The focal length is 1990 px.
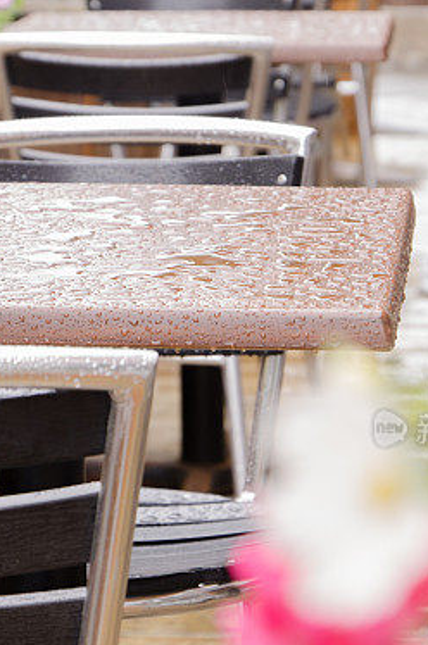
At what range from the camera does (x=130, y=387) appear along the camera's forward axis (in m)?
1.29

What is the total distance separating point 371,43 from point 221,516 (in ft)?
5.59

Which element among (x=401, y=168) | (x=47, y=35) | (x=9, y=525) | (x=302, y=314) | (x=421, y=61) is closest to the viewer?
(x=9, y=525)

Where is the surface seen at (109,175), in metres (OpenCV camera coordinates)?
(-0.13, -0.18, 2.49)

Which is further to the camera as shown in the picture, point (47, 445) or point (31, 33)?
point (31, 33)

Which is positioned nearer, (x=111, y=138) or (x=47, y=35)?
(x=111, y=138)

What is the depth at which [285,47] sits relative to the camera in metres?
3.67

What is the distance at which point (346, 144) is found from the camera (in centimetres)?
741

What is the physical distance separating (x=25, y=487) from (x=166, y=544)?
6.6 inches

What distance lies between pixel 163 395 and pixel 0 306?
323 cm

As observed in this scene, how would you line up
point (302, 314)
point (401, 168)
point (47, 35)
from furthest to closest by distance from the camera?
point (401, 168) > point (47, 35) > point (302, 314)

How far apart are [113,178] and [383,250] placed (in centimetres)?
78

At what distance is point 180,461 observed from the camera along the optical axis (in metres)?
4.13

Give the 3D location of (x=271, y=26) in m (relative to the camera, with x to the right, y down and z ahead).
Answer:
(0.11, -0.57, 3.87)

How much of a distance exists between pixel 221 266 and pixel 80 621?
462mm

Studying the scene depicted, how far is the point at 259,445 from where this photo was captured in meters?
2.33

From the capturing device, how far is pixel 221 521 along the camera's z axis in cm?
214

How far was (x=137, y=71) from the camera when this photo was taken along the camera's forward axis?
3375mm

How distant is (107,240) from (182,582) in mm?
347

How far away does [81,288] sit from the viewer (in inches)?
64.3

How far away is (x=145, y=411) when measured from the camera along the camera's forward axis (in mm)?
1308

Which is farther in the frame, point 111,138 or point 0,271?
point 111,138

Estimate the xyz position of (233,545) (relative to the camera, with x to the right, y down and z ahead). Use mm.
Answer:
(20, 230, 2040)
